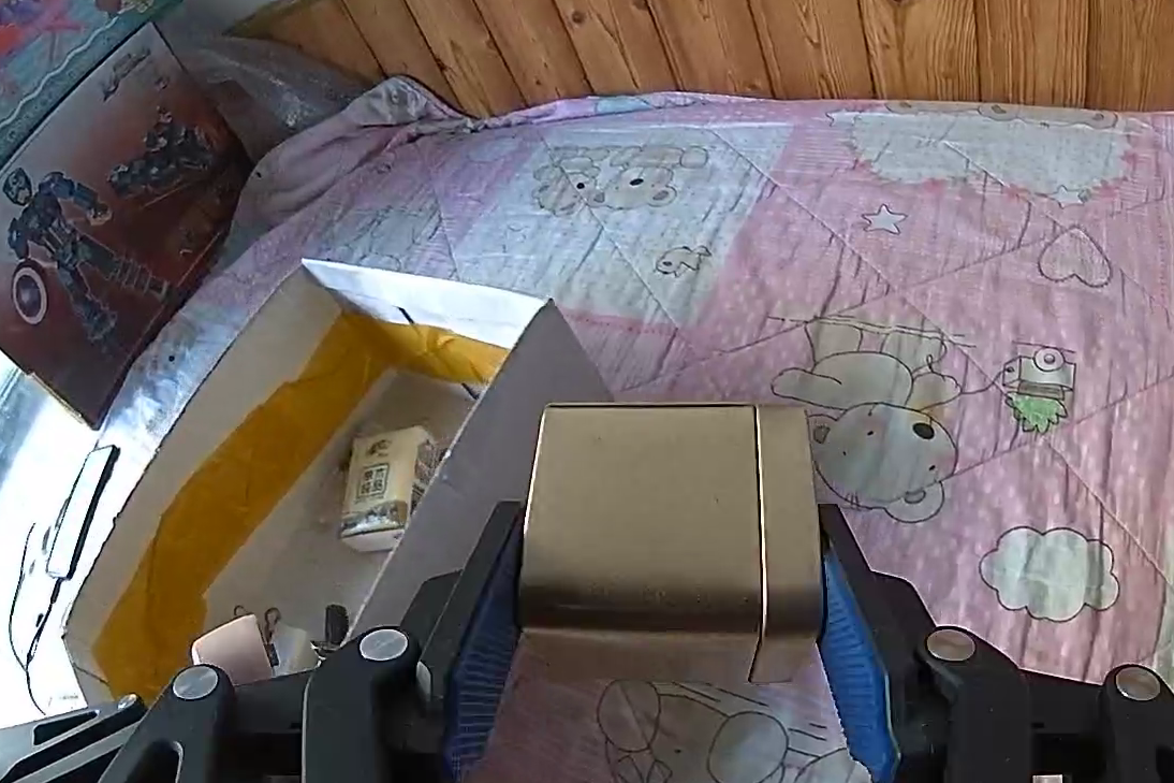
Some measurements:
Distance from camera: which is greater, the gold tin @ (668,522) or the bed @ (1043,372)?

The bed lies farther out.

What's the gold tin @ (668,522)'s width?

Best guess: 2.0 in.

